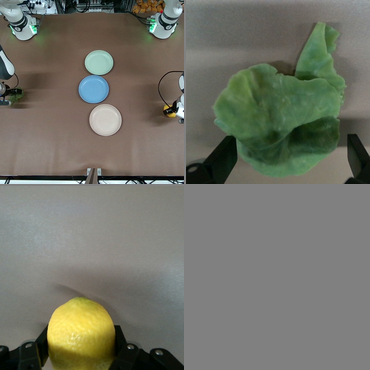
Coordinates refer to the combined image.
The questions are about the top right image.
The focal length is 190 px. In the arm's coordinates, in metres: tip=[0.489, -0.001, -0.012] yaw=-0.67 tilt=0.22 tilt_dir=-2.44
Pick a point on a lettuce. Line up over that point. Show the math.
Lettuce: at (280, 111)
Where the gripper would land: (292, 137)
Error right in the image ≈ -0.004 m
Error up in the image ≈ 0.043 m
Image right, in the arm's axes = (cos(yaw), sin(yaw)) = (cos(-0.67), sin(-0.67)) = (0.784, -0.621)
Image up, in the arm's axes = (-sin(yaw), cos(yaw)) = (0.621, 0.784)
Move = error right * image right + error up * image up = -0.004 * (0.784, -0.621) + 0.043 * (0.621, 0.784) = (0.024, 0.036) m
Target = tip + move = (0.489, -0.001) + (0.024, 0.036) = (0.513, 0.035) m
Distance to move = sqrt(0.024^2 + 0.036^2) = 0.043 m
Lined up before moving (within 0.02 m)? 0.043 >= 0.02, so no
